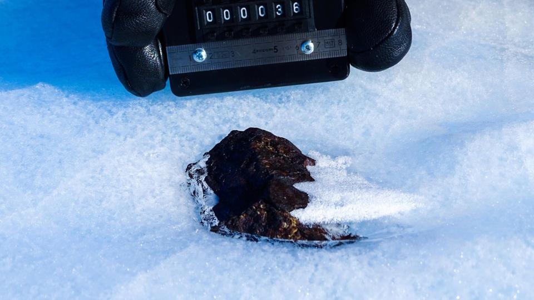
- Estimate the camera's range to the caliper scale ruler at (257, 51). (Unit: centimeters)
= 39.9
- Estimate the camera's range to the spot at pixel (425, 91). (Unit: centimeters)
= 41.5
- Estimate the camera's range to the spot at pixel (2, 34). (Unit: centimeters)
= 45.0
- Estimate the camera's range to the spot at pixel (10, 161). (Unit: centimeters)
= 40.5
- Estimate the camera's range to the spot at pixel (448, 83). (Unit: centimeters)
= 41.7
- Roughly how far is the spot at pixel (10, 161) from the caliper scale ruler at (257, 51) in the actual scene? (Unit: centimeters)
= 12.8
